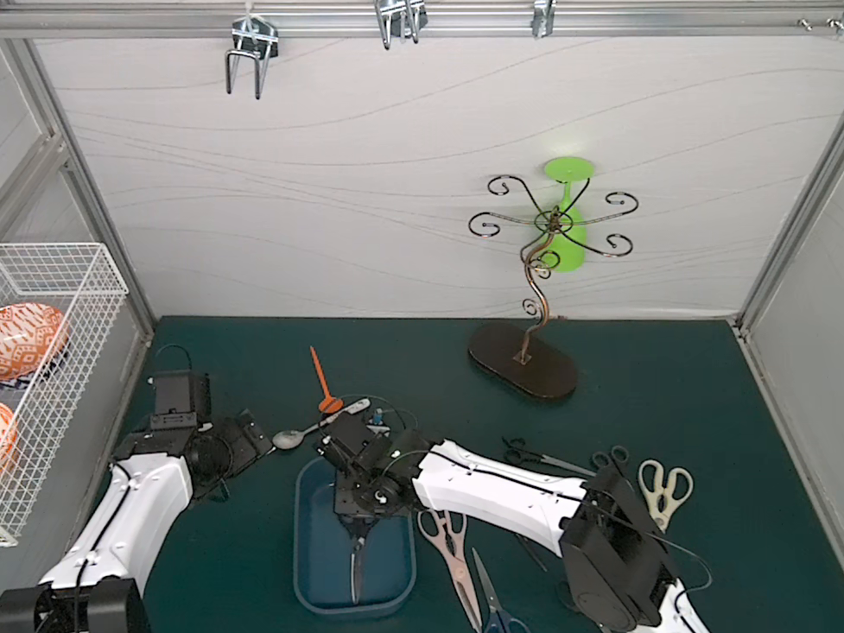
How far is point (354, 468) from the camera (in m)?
0.735
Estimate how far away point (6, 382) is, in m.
0.671
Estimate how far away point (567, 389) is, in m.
1.121
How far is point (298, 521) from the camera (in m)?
0.895
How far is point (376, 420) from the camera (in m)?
0.880
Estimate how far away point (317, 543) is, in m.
0.931
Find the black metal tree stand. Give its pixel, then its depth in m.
(533, 363), 1.151 m
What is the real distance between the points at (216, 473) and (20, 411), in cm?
22.3
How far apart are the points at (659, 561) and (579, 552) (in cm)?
10.9
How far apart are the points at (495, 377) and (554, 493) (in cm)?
56.6
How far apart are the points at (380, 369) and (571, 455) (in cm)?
37.3
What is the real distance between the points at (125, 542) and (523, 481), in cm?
35.2
